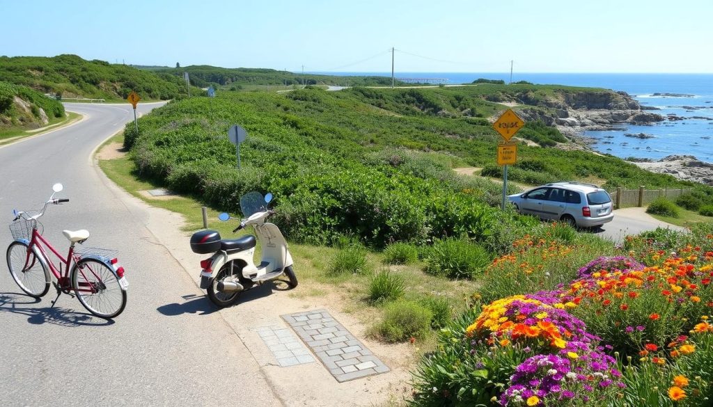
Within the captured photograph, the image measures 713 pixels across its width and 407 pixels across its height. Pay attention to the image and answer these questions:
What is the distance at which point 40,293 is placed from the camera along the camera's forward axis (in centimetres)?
689

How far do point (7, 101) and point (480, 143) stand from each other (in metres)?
36.5

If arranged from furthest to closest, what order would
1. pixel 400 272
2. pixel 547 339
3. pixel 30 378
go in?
1. pixel 400 272
2. pixel 30 378
3. pixel 547 339

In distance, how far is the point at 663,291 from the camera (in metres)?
4.27

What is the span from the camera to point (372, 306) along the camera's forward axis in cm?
680

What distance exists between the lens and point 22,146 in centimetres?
2712

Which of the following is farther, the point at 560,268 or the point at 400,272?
the point at 400,272

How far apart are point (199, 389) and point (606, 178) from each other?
3273 cm

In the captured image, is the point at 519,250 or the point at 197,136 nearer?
the point at 519,250

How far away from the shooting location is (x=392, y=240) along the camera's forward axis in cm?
972

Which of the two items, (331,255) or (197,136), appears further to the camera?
(197,136)

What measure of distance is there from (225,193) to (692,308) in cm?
1094

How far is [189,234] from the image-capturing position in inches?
418

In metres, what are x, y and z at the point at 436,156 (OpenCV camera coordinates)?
(5.26, -3.12, 35.56)

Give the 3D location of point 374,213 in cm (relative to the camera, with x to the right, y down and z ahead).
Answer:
(34, 20, 1006)

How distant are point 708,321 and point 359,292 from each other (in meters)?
4.10

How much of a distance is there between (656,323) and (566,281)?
5.80ft

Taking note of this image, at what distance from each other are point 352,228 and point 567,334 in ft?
22.5

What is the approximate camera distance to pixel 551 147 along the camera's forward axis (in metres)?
53.2

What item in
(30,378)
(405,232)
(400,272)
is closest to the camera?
(30,378)

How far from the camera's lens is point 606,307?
4402 millimetres

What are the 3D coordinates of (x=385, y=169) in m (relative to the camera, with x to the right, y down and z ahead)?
(0.84, -1.00, 15.74)

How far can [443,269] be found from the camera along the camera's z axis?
27.0ft
